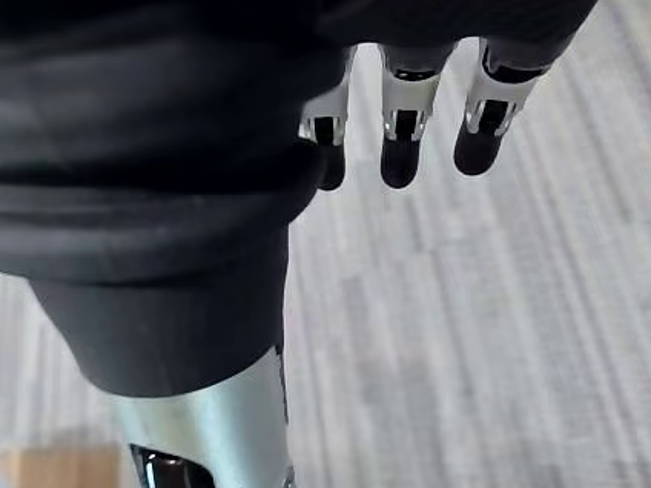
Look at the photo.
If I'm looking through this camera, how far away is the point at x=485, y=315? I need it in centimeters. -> The camera is 57.6 cm from the point at x=485, y=315.
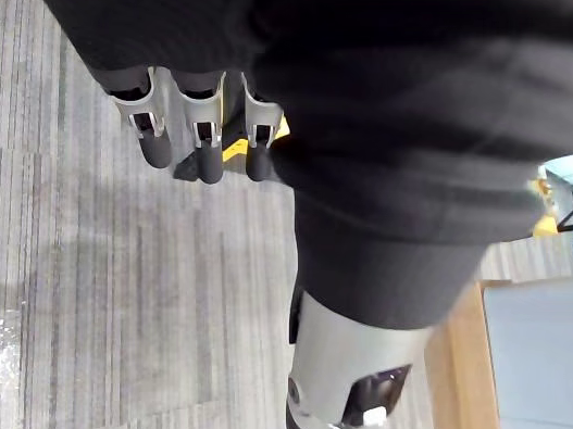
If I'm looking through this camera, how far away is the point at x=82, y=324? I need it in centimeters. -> The camera is 55.8 cm from the point at x=82, y=324.
